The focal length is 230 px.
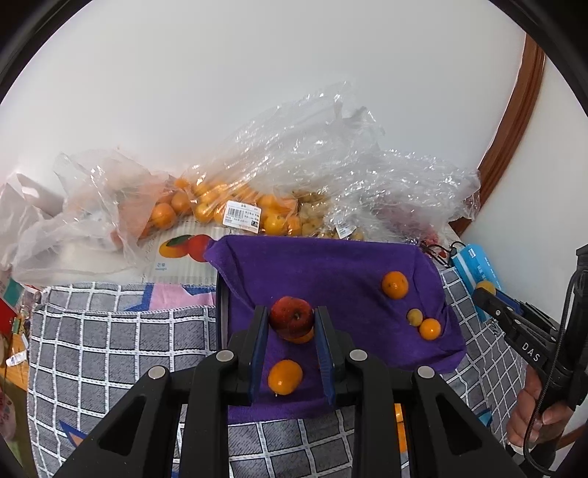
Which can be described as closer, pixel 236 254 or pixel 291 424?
pixel 291 424

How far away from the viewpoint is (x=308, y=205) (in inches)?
14.01

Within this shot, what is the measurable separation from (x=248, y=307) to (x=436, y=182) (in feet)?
0.903

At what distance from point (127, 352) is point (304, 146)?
0.351m

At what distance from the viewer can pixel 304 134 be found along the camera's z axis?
11.24 inches

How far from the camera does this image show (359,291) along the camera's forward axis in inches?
11.95

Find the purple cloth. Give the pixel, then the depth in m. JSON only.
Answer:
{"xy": [331, 272], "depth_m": 0.315}

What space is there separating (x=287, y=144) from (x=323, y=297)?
215 millimetres

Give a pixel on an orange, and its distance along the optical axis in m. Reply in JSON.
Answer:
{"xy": [285, 377], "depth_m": 0.187}

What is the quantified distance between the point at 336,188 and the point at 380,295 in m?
0.172

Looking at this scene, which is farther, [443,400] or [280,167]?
[280,167]

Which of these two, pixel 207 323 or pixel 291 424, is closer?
pixel 291 424

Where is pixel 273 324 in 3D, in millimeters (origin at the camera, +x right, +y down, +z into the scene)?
(-8, 36, 114)

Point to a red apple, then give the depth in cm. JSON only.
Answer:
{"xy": [292, 317], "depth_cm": 11.0}

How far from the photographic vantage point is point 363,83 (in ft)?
0.917

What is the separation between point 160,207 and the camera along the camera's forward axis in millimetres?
287

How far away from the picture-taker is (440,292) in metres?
0.299

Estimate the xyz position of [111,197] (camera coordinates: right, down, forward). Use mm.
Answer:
(-161, -52, 152)

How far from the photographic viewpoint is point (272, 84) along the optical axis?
0.871 feet

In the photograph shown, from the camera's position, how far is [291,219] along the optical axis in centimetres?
33.8
